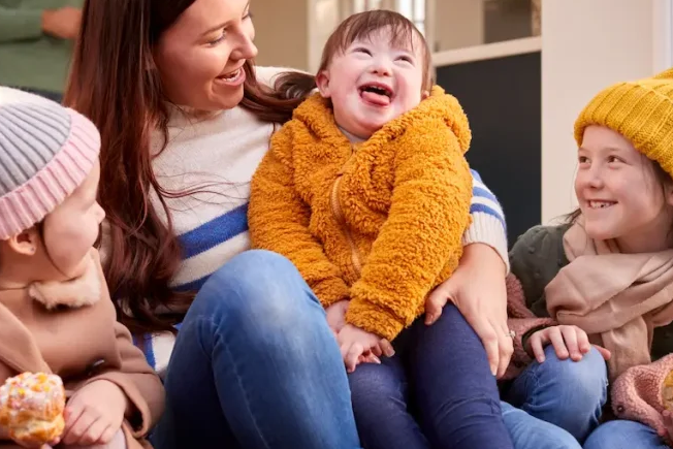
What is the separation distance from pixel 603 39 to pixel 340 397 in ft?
5.29

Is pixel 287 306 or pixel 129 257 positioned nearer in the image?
pixel 287 306

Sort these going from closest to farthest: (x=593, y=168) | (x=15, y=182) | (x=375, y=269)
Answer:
1. (x=15, y=182)
2. (x=375, y=269)
3. (x=593, y=168)

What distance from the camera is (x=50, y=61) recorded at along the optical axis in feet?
10.3

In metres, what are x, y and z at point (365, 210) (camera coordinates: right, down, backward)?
(0.04, -0.02, -1.54)

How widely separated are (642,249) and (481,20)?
267 centimetres

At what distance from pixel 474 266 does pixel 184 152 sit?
1.52ft

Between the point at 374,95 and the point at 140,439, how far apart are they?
59cm

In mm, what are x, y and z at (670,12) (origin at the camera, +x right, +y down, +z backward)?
(678, -430, -2379)

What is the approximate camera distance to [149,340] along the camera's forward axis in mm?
1515

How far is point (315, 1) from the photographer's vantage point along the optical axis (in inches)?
222

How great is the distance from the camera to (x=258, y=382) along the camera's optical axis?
1.27 metres

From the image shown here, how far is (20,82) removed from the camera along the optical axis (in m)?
3.11

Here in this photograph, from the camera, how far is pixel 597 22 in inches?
106

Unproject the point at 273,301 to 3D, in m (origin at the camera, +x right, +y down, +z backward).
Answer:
(-0.07, 0.09, -1.27)

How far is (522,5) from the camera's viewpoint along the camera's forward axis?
3.84m

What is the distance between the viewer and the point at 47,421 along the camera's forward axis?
3.55 feet

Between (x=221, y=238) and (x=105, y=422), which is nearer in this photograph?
(x=105, y=422)

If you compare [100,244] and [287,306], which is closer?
[287,306]

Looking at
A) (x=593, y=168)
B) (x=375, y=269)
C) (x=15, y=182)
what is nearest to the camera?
(x=15, y=182)

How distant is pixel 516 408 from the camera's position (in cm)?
153

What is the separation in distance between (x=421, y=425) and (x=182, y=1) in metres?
0.66

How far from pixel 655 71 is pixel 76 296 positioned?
157 cm
